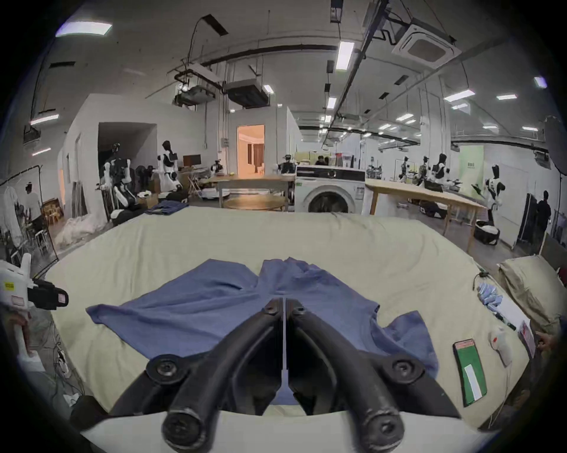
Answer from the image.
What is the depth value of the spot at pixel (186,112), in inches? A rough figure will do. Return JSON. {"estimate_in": 168}
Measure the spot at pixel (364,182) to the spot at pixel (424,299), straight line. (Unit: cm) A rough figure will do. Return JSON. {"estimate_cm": 113}
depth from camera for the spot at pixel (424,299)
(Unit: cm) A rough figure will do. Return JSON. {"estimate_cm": 31}
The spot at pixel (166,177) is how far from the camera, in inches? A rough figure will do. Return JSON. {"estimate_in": 123}
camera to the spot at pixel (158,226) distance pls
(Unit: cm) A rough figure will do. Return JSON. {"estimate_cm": 74}
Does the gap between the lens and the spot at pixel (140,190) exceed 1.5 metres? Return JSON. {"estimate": true}
